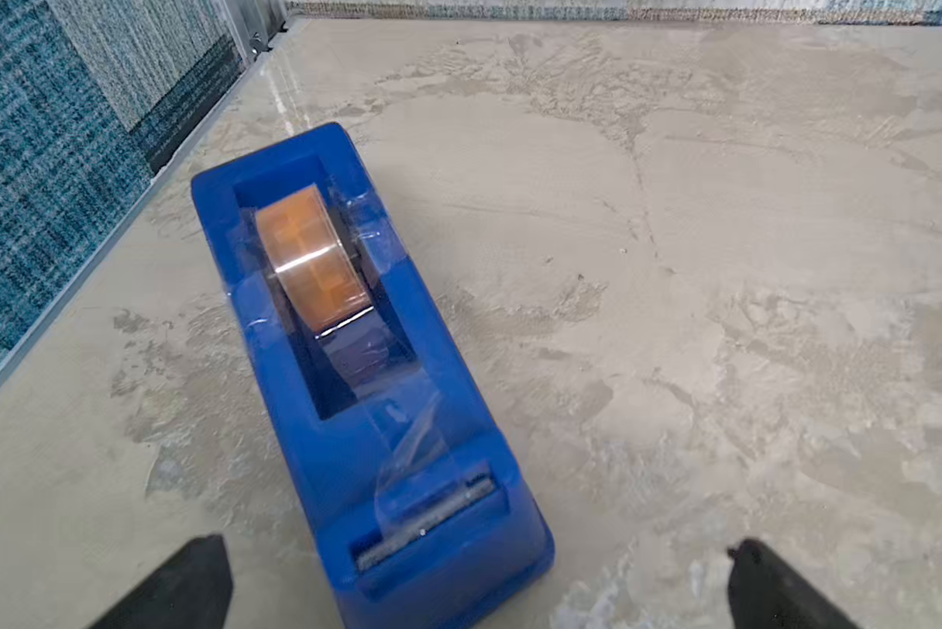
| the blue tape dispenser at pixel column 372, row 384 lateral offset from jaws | Left: 3 centimeters |
